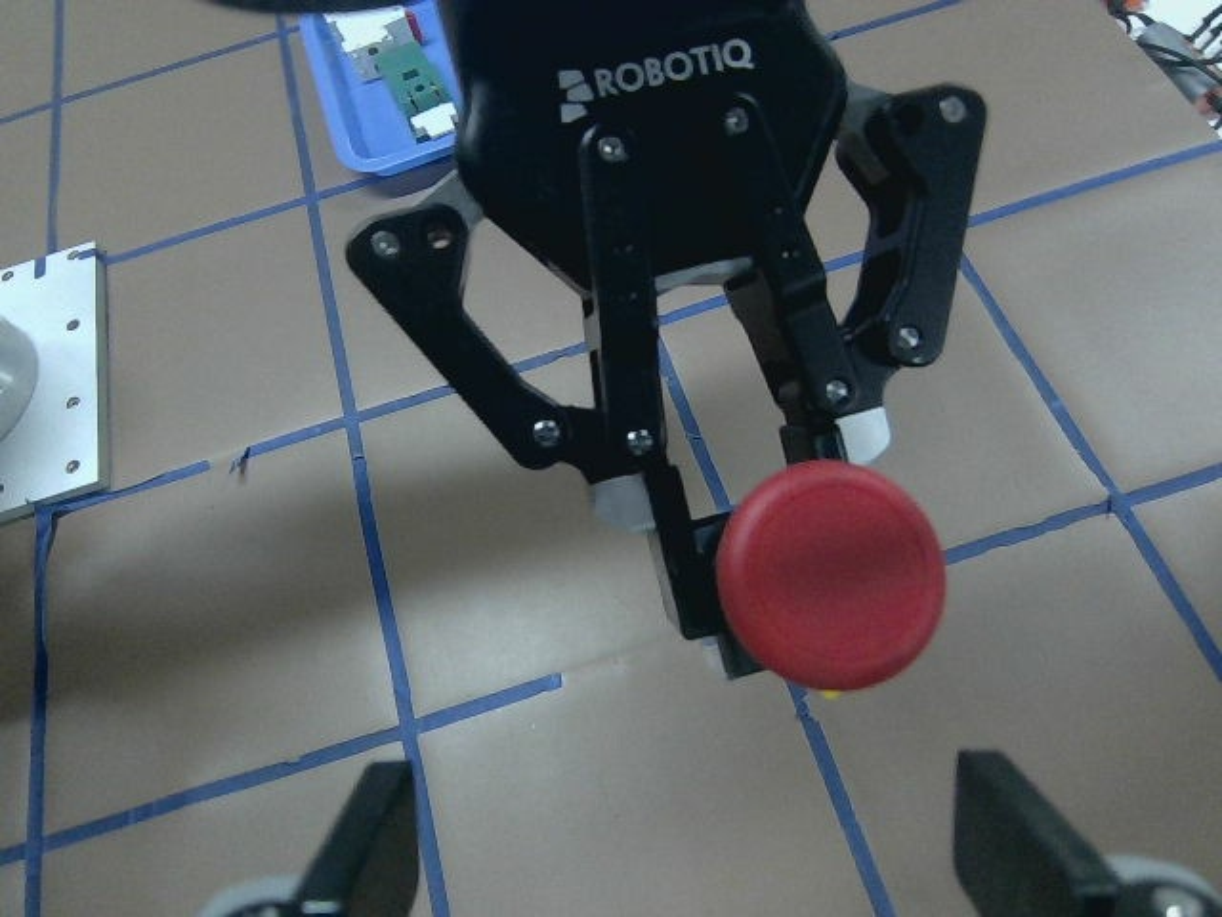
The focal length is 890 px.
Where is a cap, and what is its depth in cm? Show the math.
Position in the image: (833, 577)
Endpoints: (748, 494), (913, 659)
Span in pixels = √((913 - 748)² + (659 - 494)²) = 233 px
True span ≈ 4.0 cm
Depth = focal length · true span / span in pixels = 890 · 4.0 / 233 = 15.3 cm
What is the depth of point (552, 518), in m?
0.617
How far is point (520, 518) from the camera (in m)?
0.620
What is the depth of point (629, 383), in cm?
18.2
